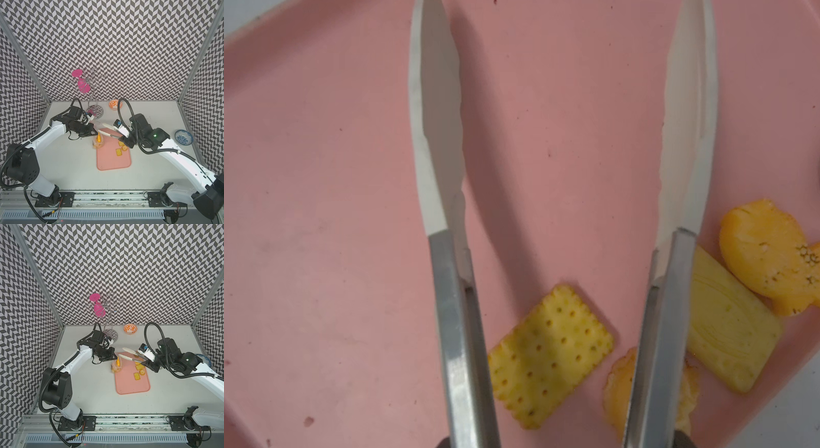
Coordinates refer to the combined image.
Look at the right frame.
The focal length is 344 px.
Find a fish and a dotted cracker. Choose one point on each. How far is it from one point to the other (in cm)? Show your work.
Fish: at (776, 253), depth: about 17.9 cm
Dotted cracker: at (548, 354), depth: about 16.7 cm
Gap across the image: about 12.7 cm
Depth gap = 17.9 - 16.7 = 1.2 cm
Total distance = sqrt(gap across the image^2 + depth gap^2) = sqrt(12.7^2 + 1.2^2) = 12.8 cm
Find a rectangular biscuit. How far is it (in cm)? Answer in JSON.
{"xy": [727, 327], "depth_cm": 17.6}
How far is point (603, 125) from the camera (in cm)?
19.0
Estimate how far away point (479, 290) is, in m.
0.18
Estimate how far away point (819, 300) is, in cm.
18.3
